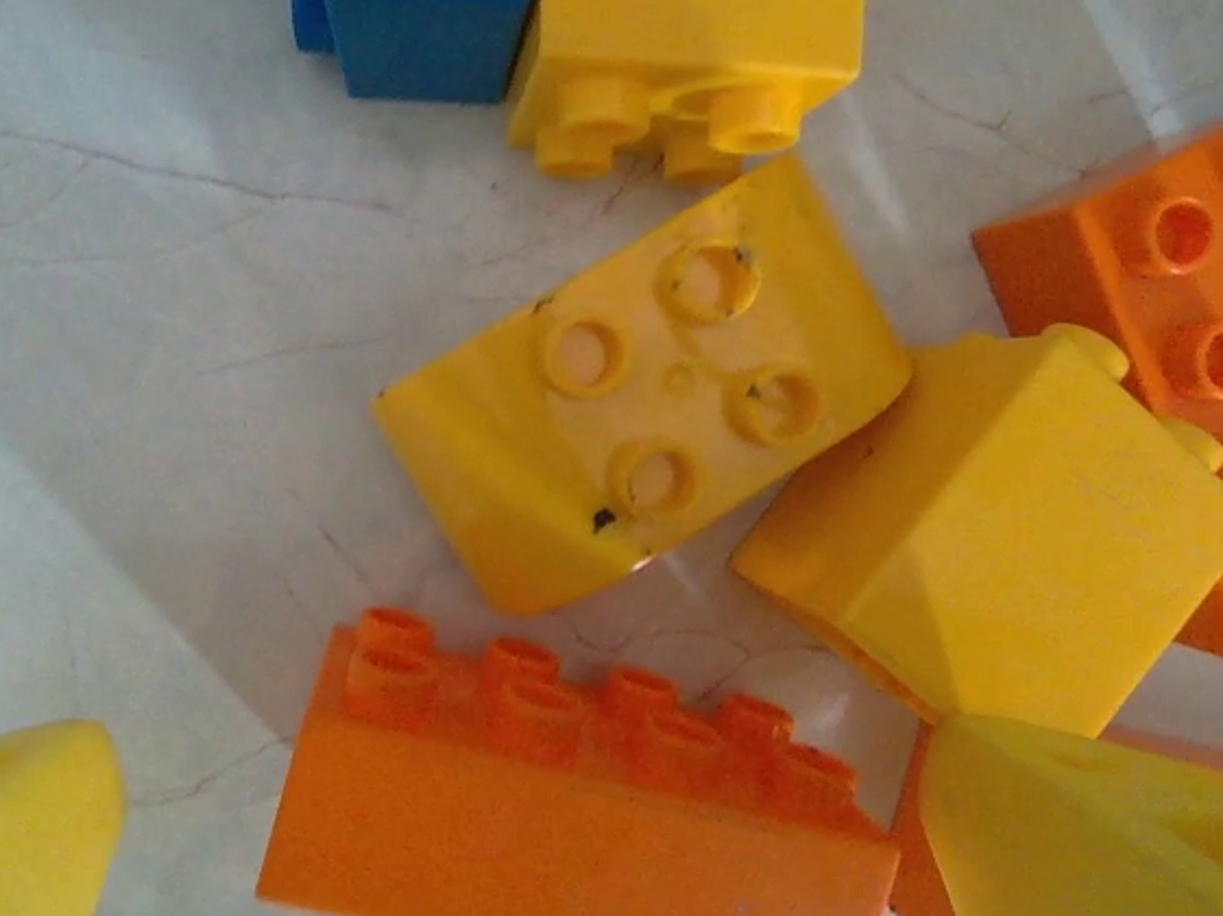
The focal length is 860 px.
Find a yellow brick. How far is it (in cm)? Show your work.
Pixel: (646, 417)
Endpoints: (439, 521), (858, 270)
Apparent span = sqrt((858 - 439)**2 + (521 - 270)**2) = 488 px
Physical span ~ 5.7 cm
Distance from the camera = focal length * physical span / apparent span = 860 * 5.7 / 488 = 10.0 cm
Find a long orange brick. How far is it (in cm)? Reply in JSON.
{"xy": [570, 834], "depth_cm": 8.4}
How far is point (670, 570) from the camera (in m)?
0.116
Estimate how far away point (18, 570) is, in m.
0.106
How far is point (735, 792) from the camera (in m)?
0.091
